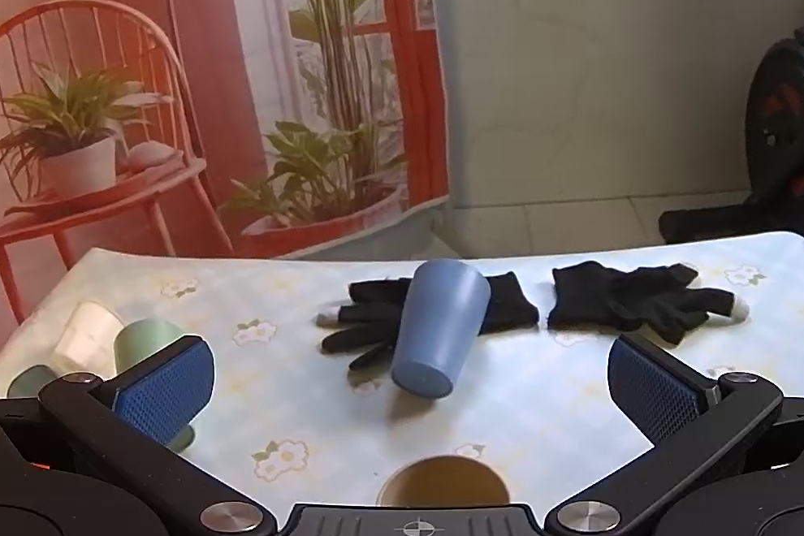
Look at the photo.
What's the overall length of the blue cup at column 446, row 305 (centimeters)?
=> About 11.6 centimeters, I think.
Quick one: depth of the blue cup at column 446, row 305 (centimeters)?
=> 48.3 centimeters, roughly.
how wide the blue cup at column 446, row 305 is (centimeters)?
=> Approximately 6.2 centimeters.
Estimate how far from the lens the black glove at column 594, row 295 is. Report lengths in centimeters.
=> It's about 53.6 centimeters away.
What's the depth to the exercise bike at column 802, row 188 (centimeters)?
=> Depth: 107.5 centimeters.
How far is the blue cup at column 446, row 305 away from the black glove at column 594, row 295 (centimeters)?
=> Around 15.0 centimeters, point to point.
